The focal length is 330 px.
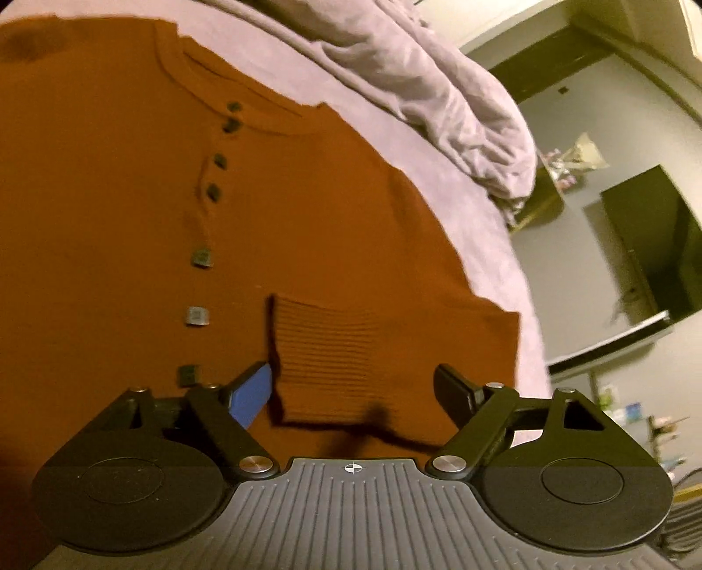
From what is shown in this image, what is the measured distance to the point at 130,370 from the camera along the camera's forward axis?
4.08 inches

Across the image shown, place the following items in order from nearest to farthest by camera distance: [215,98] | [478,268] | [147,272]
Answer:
1. [147,272]
2. [215,98]
3. [478,268]

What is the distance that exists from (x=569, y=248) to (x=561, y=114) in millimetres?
1357

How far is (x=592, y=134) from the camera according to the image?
72.20 inches

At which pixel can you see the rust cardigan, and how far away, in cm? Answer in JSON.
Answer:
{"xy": [132, 219], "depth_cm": 12.4}

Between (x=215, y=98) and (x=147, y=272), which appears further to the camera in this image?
(x=215, y=98)

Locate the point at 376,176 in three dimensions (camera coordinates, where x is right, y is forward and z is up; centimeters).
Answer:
(2.3, 31.4, 11.4)

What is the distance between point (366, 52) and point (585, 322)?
1.888 metres

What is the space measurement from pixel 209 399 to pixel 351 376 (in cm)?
10.3

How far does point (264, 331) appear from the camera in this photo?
0.518 ft

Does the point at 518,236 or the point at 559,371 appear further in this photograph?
the point at 518,236

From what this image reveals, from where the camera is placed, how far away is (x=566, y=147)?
6.585ft

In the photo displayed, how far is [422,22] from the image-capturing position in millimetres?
808

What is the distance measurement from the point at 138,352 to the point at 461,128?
621 mm

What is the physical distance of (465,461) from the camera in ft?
0.201

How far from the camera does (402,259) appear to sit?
272 mm

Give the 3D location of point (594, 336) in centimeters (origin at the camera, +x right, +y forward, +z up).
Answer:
(139.3, 151.5, -26.8)

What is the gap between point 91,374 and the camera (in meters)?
0.091

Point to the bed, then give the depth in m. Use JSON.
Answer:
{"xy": [482, 219], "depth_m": 0.552}
